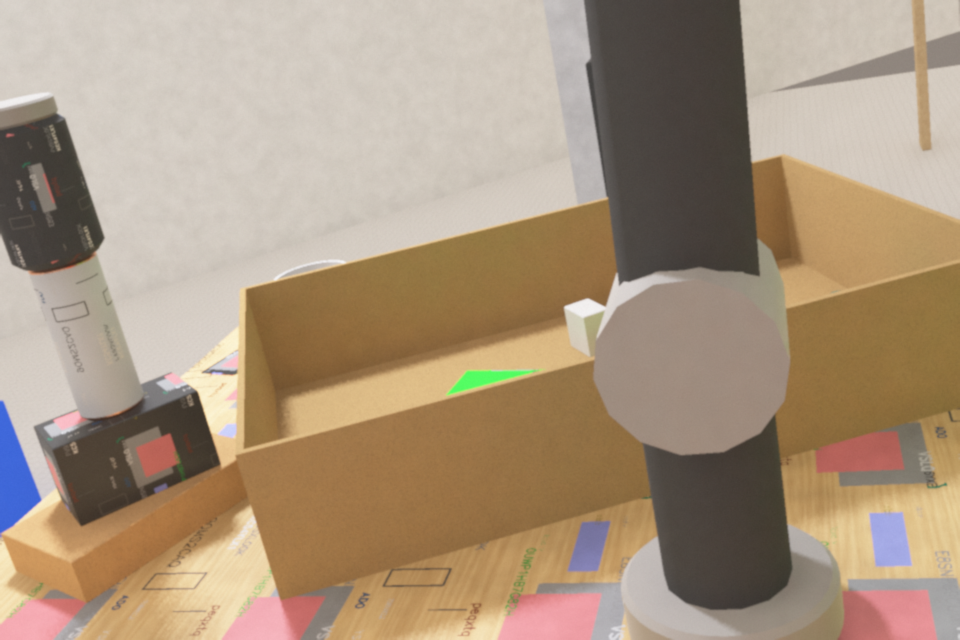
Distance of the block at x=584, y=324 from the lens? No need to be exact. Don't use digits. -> One thousand sixty-one millimetres
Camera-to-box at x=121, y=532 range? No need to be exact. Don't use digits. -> Eight hundred fifty-four millimetres
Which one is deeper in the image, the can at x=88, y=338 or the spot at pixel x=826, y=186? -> The spot at pixel x=826, y=186
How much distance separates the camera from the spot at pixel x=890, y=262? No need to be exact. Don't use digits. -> One thousand eleven millimetres
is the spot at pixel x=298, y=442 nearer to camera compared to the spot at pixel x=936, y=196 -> Yes
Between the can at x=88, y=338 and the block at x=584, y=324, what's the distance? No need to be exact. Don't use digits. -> Four hundred fifty-seven millimetres
